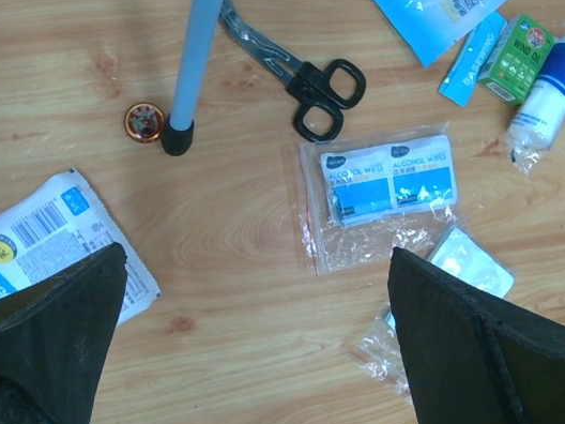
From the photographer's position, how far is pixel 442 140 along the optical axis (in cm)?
34.0

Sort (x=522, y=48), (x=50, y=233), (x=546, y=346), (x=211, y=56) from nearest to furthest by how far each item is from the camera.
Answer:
(x=546, y=346), (x=50, y=233), (x=211, y=56), (x=522, y=48)

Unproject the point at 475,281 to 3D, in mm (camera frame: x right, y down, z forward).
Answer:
(143, 51, 351)

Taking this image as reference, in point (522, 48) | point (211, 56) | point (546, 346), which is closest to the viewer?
point (546, 346)

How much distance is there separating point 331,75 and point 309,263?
0.431 feet

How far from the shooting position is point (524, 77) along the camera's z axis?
34.6 centimetres

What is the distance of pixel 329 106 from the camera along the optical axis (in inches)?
12.64

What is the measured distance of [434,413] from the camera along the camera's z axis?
0.113 m

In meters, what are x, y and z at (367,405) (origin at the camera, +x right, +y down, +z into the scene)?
(0.062, 0.141, 0.343)

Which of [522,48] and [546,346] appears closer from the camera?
[546,346]

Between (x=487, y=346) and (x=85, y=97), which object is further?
(x=85, y=97)

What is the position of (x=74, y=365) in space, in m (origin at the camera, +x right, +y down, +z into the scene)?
(-0.049, 0.036, 0.106)

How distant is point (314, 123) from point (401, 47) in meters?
0.088

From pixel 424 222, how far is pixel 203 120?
0.174 m

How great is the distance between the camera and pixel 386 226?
0.335 m

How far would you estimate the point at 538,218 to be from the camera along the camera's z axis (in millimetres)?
375

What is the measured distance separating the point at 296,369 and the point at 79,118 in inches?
8.79

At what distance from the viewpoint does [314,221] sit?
1.056 ft

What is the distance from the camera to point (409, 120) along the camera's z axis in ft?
1.124

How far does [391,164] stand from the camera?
33.0cm

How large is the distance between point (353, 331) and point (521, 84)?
21.9 cm

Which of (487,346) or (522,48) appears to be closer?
(487,346)

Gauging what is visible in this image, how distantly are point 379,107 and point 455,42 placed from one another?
0.243 ft
